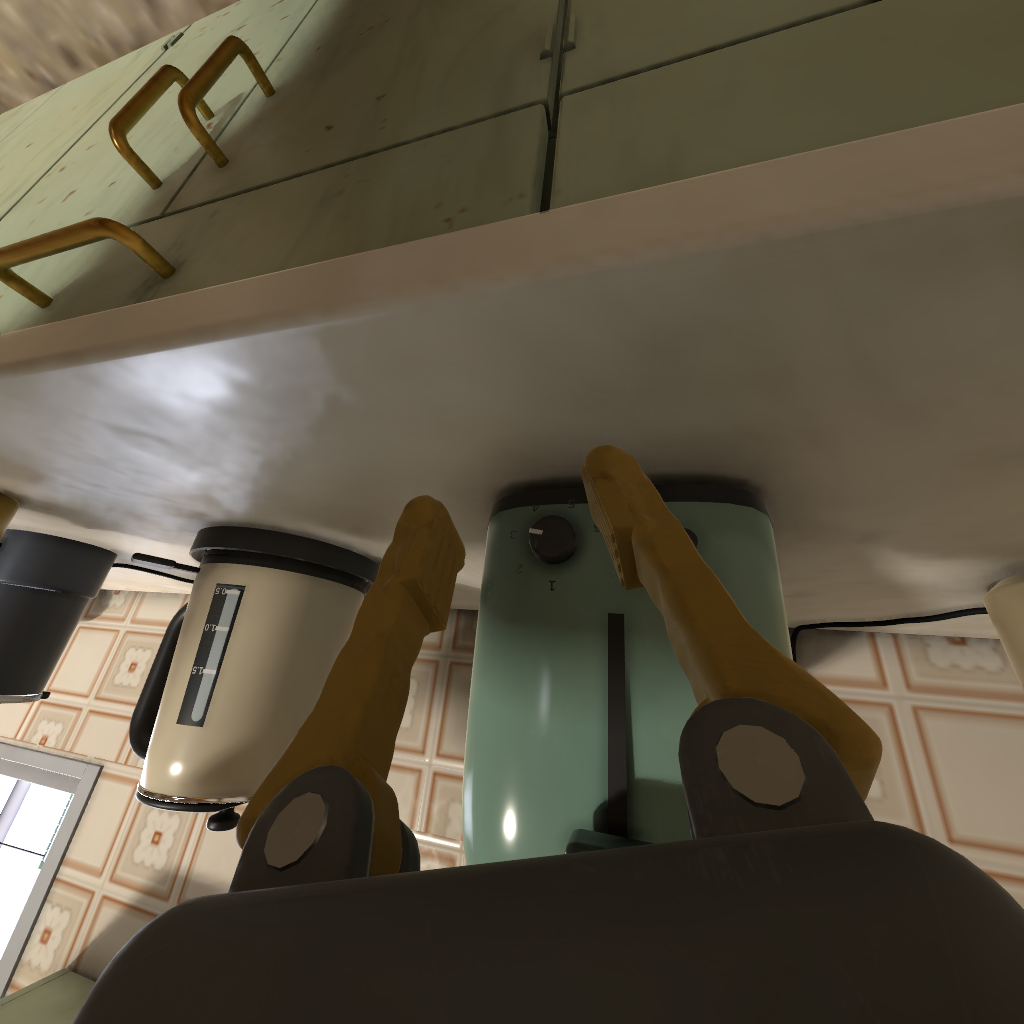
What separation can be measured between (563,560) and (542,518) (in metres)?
0.023

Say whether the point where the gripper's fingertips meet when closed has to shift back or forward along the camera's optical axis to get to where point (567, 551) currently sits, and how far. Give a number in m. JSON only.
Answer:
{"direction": "forward", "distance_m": 0.051}

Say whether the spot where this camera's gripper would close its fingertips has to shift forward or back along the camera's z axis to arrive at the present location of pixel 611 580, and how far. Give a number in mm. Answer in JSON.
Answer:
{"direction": "forward", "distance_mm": 50}

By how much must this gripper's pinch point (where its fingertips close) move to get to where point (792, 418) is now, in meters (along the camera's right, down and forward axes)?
(0.107, -0.036, 0.019)

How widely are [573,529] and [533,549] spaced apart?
22mm

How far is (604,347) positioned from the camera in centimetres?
13.2

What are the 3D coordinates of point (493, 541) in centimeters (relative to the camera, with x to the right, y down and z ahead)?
(-1.0, 1.7, 22.3)

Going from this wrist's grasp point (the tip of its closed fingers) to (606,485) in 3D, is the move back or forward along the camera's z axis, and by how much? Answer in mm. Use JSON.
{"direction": "back", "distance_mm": 24}

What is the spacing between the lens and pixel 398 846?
66 mm

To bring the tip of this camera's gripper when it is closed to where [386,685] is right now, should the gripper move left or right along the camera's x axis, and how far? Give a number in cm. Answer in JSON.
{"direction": "left", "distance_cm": 3.0}

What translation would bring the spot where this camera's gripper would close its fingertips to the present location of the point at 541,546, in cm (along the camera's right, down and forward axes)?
(1.2, 1.7, 5.4)

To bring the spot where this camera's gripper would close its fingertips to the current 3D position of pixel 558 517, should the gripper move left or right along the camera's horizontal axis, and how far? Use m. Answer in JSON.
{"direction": "right", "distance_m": 0.020}

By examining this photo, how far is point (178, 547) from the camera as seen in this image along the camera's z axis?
0.456 metres

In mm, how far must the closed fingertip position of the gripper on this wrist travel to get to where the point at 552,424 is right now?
55

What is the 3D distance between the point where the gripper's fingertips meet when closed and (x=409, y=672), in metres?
0.062

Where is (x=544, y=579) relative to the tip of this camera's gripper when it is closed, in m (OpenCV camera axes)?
(0.013, 0.034, 0.059)

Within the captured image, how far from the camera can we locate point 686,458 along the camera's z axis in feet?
0.615

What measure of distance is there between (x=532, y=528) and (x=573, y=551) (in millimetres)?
23

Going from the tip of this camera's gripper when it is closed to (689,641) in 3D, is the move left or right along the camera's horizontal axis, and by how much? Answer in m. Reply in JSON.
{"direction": "right", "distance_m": 0.028}

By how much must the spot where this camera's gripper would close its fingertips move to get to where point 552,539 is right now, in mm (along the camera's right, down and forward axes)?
(17, 14, 54)
